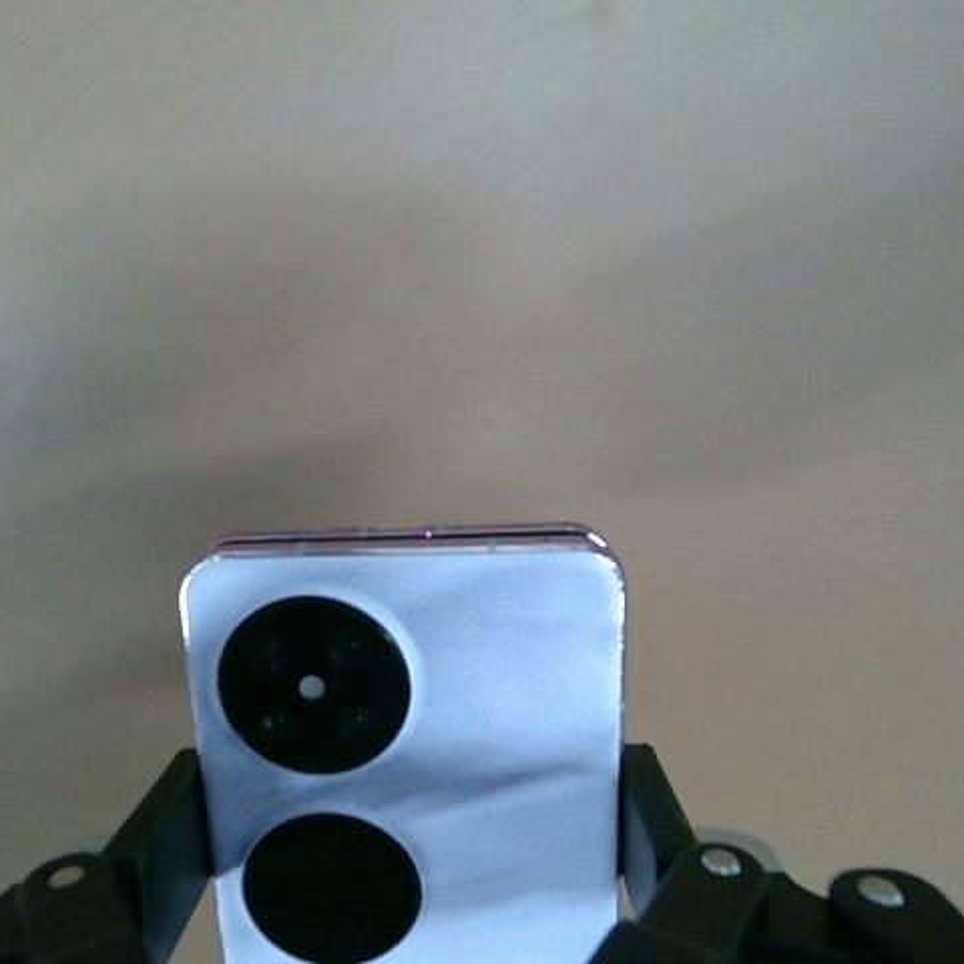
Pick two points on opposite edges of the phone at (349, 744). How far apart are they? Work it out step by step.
True span ≈ 7.0 cm
Edges: (197, 744), (621, 744)
Apparent span = 621 - 197 = 424 px
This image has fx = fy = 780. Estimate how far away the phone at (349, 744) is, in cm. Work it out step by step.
Depth = focal length × true span / apparent span = 780 × 7.0 / 424 = 12.9 cm
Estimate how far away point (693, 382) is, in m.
0.283
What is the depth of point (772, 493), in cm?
30.3
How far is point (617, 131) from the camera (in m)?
0.248
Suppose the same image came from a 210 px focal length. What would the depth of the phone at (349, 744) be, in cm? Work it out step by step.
Depth = focal length × true span / apparent span = 210 × 7.0 / 424 = 3.5 cm
